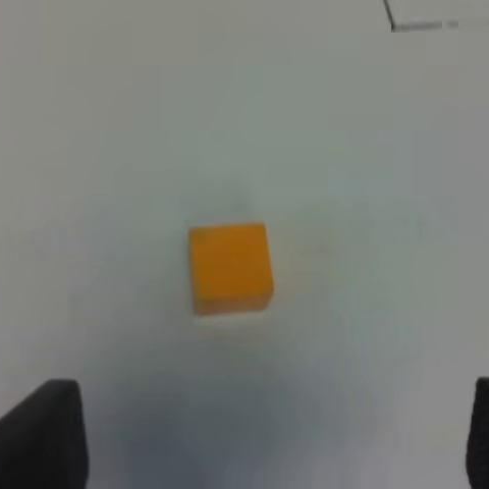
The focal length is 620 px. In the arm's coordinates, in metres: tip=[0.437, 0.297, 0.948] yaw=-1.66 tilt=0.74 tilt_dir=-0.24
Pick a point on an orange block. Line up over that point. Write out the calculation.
Orange block: at (229, 255)
Spot straight below the gripper: (218, 436)
Offset right in the image ≈ 0.001 m
Offset up in the image ≈ 0.085 m
Image right, in the arm's axes = (cos(yaw), sin(yaw)) = (cos(-1.66), sin(-1.66)) = (-0.089, -0.996)
Image up, in the arm's axes = (-sin(yaw), cos(yaw)) = (0.996, -0.089)
Move = offset right × image right + offset up × image up = 0.001 × (-0.089, -0.996) + 0.085 × (0.996, -0.089) = (0.085, -0.009) m
Target = tip + move = (0.437, 0.297) + (0.085, -0.009) = (0.522, 0.288) m
Length of the move = √(0.085² + (-0.009)²) = 0.085 m
Lined up already (within 0.02 m)? 0.085 ≥ 0.02, so no
